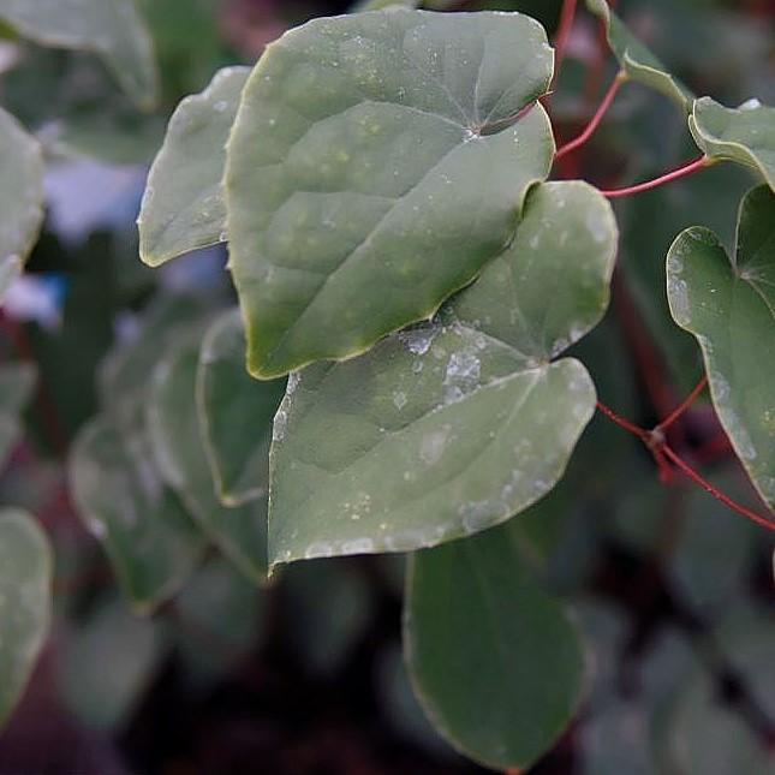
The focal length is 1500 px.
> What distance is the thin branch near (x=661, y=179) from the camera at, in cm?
21.2 cm
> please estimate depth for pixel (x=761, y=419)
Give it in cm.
20.1 cm
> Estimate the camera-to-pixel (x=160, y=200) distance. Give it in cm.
22.6 cm
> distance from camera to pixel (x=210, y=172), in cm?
23.0 cm
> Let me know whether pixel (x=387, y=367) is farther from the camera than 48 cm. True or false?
False
